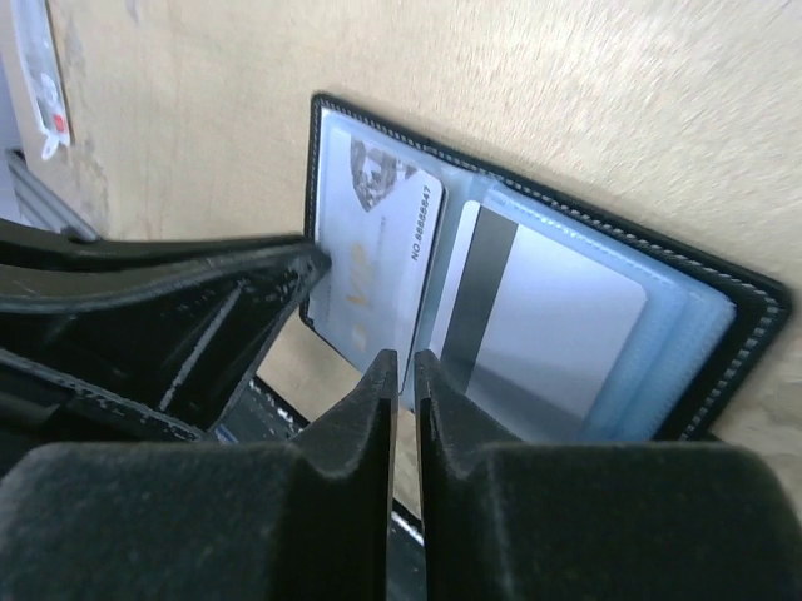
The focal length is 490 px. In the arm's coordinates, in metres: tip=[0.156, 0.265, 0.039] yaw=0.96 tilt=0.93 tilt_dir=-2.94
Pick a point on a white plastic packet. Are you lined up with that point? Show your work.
White plastic packet: pixel (54, 113)
Where the gripper would land if lowered vertically: (413, 355)
Gap right in the picture ≈ -0.414 m
Gap up in the picture ≈ 0.092 m
Picture right, in the arm's axes = (cos(yaw), sin(yaw)) = (cos(0.96), sin(0.96)) = (0.574, 0.819)
Picture up, in the arm's axes = (-sin(yaw), cos(yaw)) = (-0.819, 0.574)
Move = gap right · picture right + gap up · picture up = -0.414 · (0.574, 0.819) + 0.092 · (-0.819, 0.574) = (-0.313, -0.286) m
New position = tip + move = (0.156, 0.265) + (-0.313, -0.286) = (-0.157, -0.021) m
Length of the move = √((-0.313)² + (-0.286)²) = 0.424 m
Lined up (within 0.02 m)? 0.424 ≥ 0.02, so no
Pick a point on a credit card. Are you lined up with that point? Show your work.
Credit card: pixel (380, 203)
Where the gripper would land if lowered vertically: (413, 355)
Gap right in the picture ≈ -0.025 m
Gap up in the picture ≈ 0.043 m
Picture right, in the arm's axes = (cos(yaw), sin(yaw)) = (cos(0.96), sin(0.96)) = (0.574, 0.819)
Picture up, in the arm's axes = (-sin(yaw), cos(yaw)) = (-0.819, 0.574)
Move = gap right · picture right + gap up · picture up = -0.025 · (0.574, 0.819) + 0.043 · (-0.819, 0.574) = (-0.050, 0.004) m
New position = tip + move = (0.156, 0.265) + (-0.050, 0.004) = (0.106, 0.269) m
Length of the move = √((-0.050)² + 0.004²) = 0.050 m
Lined up (within 0.02 m)? 0.050 ≥ 0.02, so no
